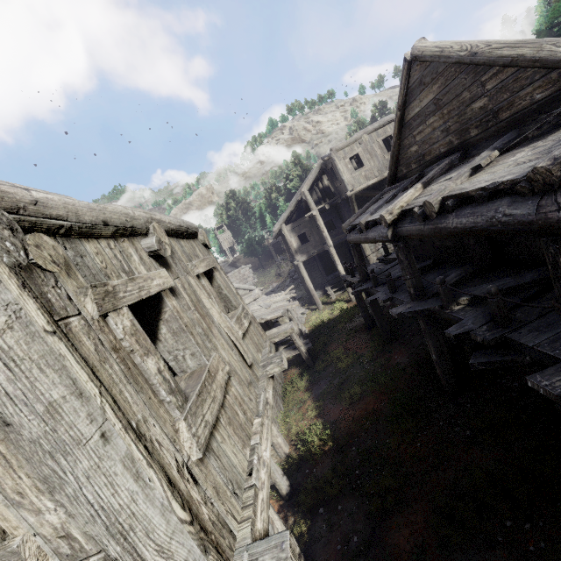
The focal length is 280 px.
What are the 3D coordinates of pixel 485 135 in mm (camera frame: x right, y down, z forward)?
(4848, -3436, 6645)

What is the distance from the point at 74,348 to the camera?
62.0 inches

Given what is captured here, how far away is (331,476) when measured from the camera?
881cm

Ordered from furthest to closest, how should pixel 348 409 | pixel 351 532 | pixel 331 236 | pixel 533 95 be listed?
pixel 331 236, pixel 348 409, pixel 351 532, pixel 533 95

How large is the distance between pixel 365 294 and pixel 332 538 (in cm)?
852

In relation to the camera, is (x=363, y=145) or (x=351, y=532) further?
(x=363, y=145)

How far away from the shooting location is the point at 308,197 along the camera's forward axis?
66.6 ft

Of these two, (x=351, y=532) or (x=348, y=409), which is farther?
(x=348, y=409)

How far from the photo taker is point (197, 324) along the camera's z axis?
10.9 ft

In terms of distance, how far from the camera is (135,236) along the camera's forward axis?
3.11m

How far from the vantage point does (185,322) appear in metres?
3.03

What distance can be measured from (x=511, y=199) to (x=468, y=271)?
4180mm

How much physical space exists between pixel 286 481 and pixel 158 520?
31.8ft

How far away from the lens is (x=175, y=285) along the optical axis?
3.42 m

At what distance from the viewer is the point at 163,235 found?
3.69 metres

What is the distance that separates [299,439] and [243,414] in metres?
10.1

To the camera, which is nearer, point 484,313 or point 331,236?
point 484,313

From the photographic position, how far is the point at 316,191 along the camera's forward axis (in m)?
27.0

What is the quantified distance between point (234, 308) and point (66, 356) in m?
3.88

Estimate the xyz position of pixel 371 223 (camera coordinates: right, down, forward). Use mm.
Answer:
(3068, -1912, 9484)

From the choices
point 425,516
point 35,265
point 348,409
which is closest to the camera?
point 35,265

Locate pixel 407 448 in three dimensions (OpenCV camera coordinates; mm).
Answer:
(3508, 4650, 7770)

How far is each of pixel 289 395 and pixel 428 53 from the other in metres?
14.4
